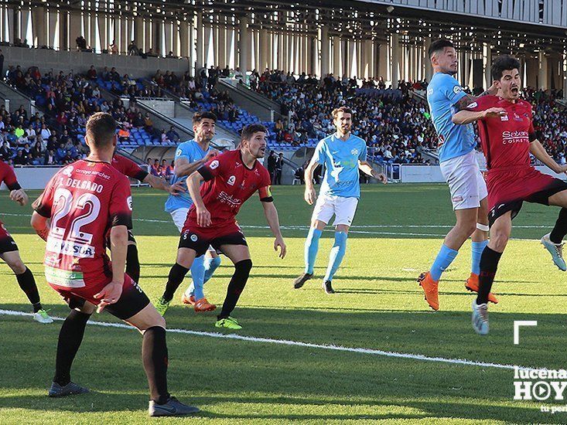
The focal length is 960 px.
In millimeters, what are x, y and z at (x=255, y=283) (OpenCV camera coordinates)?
(-339, 861, 11738)

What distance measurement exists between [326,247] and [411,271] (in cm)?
386

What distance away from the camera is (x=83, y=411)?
224 inches

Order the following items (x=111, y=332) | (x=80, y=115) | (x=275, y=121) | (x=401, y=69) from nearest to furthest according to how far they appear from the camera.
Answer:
(x=111, y=332), (x=80, y=115), (x=275, y=121), (x=401, y=69)

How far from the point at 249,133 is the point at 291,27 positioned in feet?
194

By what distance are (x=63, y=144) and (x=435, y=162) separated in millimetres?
21491

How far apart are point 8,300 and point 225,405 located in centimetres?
504

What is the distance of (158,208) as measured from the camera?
26.3m

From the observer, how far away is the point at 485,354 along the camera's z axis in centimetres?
723

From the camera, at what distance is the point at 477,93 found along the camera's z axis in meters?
70.6

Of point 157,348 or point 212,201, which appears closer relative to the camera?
point 157,348

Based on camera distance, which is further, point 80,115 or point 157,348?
point 80,115

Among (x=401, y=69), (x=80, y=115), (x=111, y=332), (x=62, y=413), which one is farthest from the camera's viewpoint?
(x=401, y=69)

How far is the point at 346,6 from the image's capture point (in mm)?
55335

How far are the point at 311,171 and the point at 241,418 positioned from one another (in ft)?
20.7

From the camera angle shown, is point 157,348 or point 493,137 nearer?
point 157,348

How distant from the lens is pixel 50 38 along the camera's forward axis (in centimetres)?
5514

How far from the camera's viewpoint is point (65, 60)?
50.2 meters

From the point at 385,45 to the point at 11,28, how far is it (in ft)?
97.6

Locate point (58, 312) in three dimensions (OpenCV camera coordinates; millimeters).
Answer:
(-2199, 979, 9387)

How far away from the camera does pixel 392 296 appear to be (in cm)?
1042

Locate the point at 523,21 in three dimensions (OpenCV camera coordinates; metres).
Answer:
(15.06, -12.03, 60.95)

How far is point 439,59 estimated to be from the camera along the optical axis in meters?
9.02
